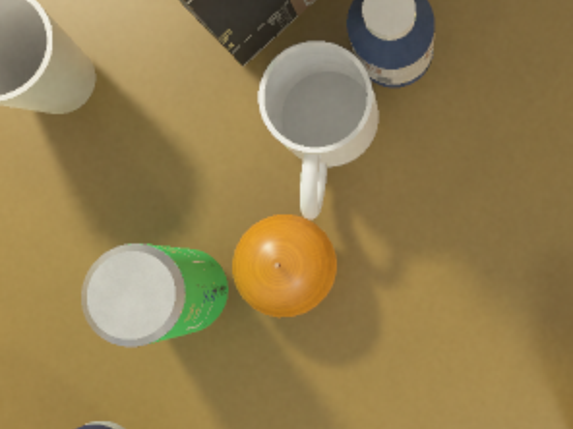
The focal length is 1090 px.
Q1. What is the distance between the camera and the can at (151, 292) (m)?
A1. 0.587 meters.

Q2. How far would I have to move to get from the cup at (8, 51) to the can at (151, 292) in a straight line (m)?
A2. 0.212 meters.

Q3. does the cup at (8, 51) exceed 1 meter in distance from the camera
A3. No.

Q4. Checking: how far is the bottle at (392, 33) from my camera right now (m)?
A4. 0.602 meters.

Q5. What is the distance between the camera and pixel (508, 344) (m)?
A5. 0.694 meters.

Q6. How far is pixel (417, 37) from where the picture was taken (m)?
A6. 0.623 meters.

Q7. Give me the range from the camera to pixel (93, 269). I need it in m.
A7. 0.593 meters.

